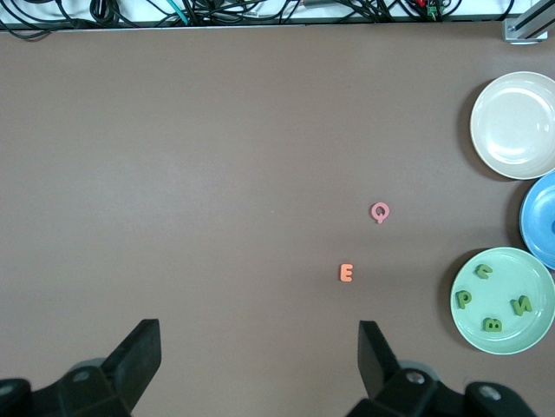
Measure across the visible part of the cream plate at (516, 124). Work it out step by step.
Real span ~ 19.6 cm
Edge pixels: (512, 73), (512, 178)
Span in the image = 178 - 73 = 105 px
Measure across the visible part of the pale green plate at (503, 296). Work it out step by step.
Real span ~ 20.0 cm
Edge pixels: (502, 247), (502, 354)
Span in the image = 354 - 247 = 107 px
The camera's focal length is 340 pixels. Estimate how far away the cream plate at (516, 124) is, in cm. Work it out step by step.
Depth = focal length * real span / span in the image = 340 * 19.6 / 105 = 63.5 cm
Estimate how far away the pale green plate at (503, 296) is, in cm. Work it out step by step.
Depth = focal length * real span / span in the image = 340 * 20.0 / 107 = 63.6 cm
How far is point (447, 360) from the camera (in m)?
0.64
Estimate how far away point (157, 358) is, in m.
0.15
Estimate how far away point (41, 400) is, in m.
0.10
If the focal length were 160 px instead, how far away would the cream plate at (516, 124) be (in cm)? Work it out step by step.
Depth = focal length * real span / span in the image = 160 * 19.6 / 105 = 29.9 cm
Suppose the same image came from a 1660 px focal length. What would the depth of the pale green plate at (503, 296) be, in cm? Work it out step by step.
Depth = focal length * real span / span in the image = 1660 * 20.0 / 107 = 310.3 cm
